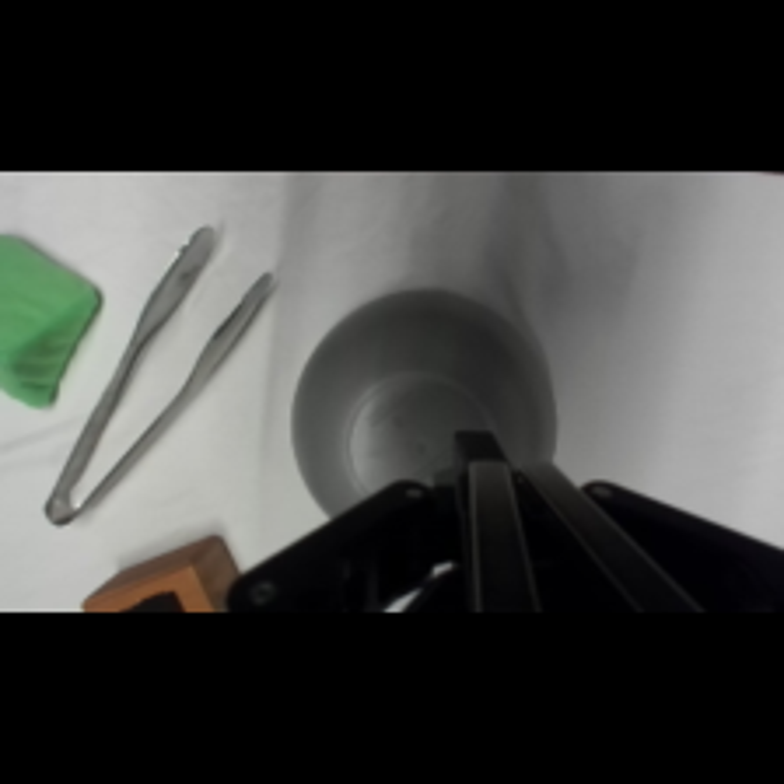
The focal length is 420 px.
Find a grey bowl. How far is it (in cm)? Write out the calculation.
Pixel: (386, 397)
Edge pixels: (392, 295), (436, 469)
Span in the image = sqrt((436 - 392)**2 + (469 - 295)**2) = 179 px
Real span ~ 10.0 cm
Depth = focal length * real span / span in the image = 420 * 10.0 / 179 = 23.5 cm
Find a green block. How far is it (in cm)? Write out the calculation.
Pixel: (47, 309)
Edge pixels: (50, 260), (50, 404)
Span in the image = 404 - 260 = 144 px
Real span ~ 9.7 cm
Depth = focal length * real span / span in the image = 420 * 9.7 / 144 = 28.3 cm
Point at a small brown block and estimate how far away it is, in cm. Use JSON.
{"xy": [201, 575], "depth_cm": 27.4}
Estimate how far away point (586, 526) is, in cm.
8.9
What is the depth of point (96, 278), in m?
0.285
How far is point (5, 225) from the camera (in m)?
0.284
